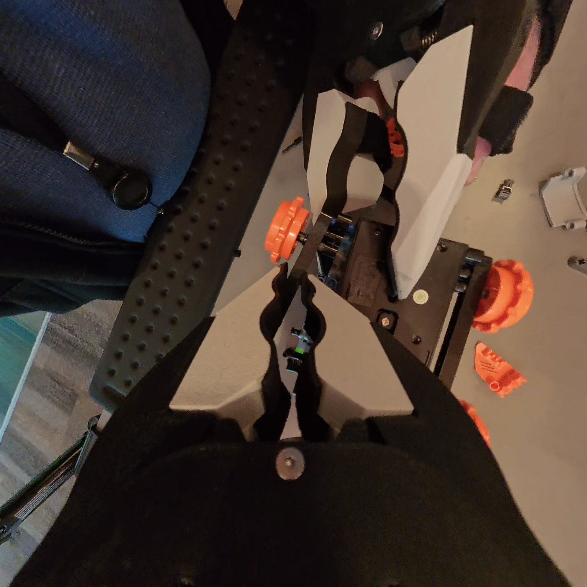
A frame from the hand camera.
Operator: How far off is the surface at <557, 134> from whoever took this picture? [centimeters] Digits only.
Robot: 20.9
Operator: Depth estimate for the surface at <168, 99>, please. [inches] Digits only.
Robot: 7.9
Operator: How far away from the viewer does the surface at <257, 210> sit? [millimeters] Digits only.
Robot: 268
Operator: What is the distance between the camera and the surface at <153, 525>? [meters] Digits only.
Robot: 0.041
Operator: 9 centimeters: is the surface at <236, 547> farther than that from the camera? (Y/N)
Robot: N
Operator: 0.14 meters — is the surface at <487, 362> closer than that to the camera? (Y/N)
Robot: N
